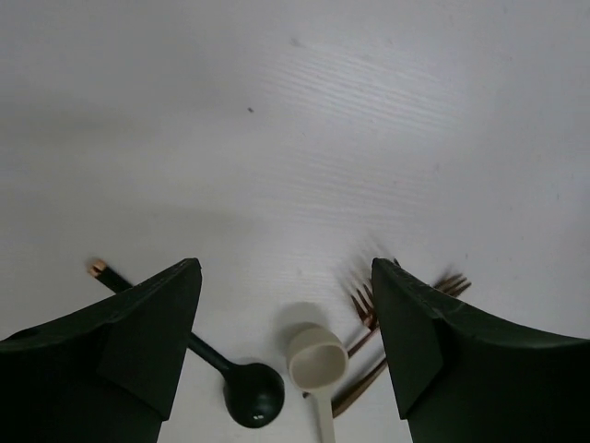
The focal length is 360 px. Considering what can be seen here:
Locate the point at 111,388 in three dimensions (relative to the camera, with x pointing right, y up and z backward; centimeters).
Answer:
(-4.2, -3.6, -8.0)

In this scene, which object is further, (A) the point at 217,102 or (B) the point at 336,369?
(B) the point at 336,369

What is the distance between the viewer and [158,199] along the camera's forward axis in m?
0.229

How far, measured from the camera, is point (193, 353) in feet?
0.876

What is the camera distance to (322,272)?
0.268 metres

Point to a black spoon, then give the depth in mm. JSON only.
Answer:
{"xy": [250, 398], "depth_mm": 263}

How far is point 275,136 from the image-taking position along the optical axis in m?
0.232

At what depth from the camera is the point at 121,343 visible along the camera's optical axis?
84 millimetres

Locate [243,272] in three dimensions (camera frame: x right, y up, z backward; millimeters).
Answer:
(-38, -32, -256)

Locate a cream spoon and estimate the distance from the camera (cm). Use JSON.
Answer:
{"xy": [314, 360], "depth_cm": 28.0}

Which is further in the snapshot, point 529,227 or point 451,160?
point 529,227

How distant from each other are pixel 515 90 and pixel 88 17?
0.278 metres

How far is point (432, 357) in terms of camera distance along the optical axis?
0.082 metres

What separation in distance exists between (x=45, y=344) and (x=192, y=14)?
19.9 cm

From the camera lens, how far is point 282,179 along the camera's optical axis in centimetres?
24.1

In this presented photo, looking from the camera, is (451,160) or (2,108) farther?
(451,160)

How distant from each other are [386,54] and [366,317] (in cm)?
19.1

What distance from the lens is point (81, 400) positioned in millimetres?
69

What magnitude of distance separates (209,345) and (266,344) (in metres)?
0.043
